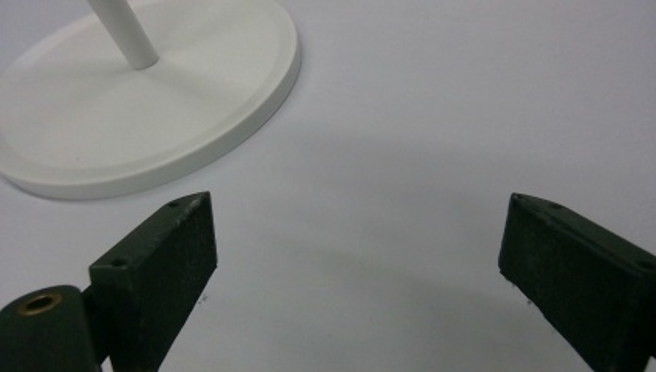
Query: I'm wondering how far the spot at (517, 248) is from the spot at (531, 44). I need it in centimeters. A rough figure will do. Just the number.
Result: 18
Query: What is the distance between the spot at (170, 64) and the spot at (34, 268), measured point to point in centimeters? A rough figure will do. Just the number.
Result: 14
Query: Need the closer of the spot at (526, 236) and the spot at (531, 44) to the camera.
Result: spot at (526, 236)
Query: The spot at (178, 219) is how far from the spot at (526, 236) in centimeters? A rough figure will do. Just the number.
Result: 8
Query: At what distance from the camera does the spot at (178, 219) appear in centimeters? A rough figure will do. Just the number.
Result: 7
Query: Estimate the distance between the camera and the spot at (174, 130). I need it in centimeters. A rough figure will do. Just the number.
Result: 18
